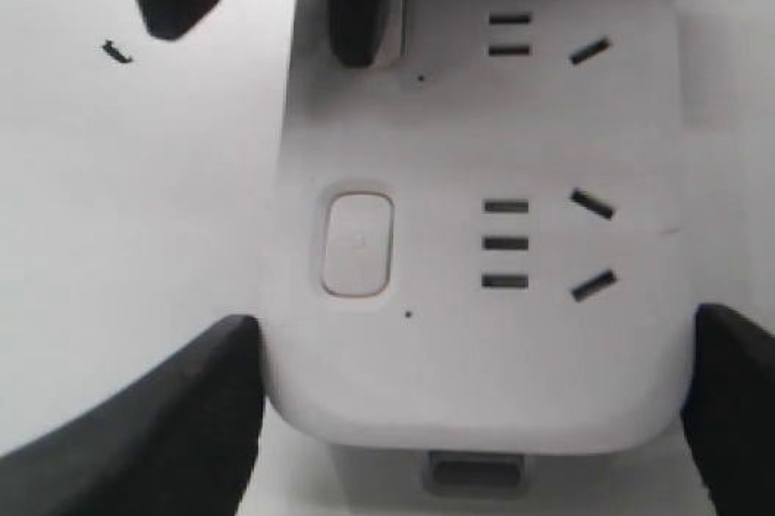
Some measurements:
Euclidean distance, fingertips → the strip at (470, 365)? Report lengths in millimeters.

11mm

